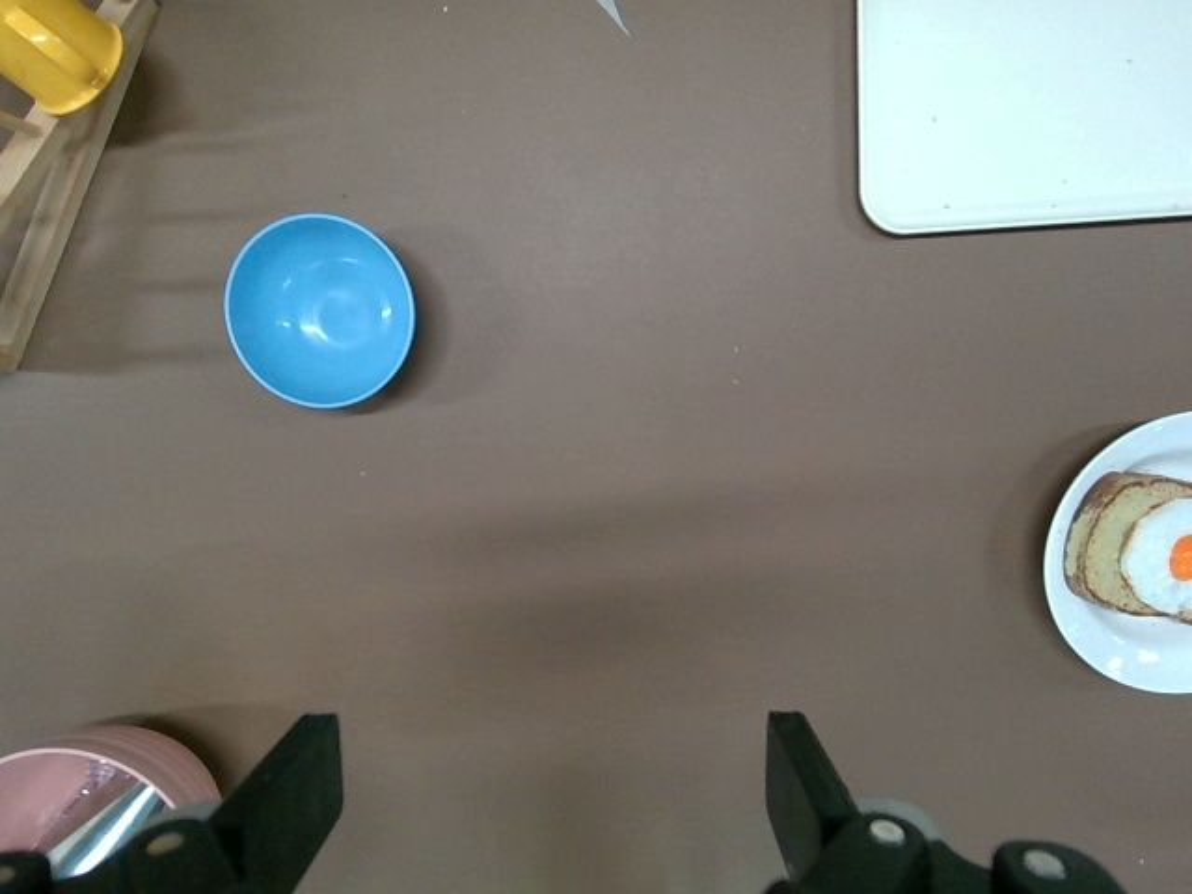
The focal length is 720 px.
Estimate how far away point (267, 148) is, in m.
0.540
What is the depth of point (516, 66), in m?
0.529
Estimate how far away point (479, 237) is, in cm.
54.8
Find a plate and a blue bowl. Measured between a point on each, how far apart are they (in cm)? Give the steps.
Plate: pixel (1099, 632), depth ≈ 56.2 cm
Blue bowl: pixel (321, 310), depth ≈ 54.7 cm
Gap across the image ≈ 65.4 cm
Depth gap = 56.2 - 54.7 = 1.5 cm
Straight-line distance = sqrt(gap across the image^2 + depth gap^2) = sqrt(65.4^2 + 1.5^2) = 65.4 cm
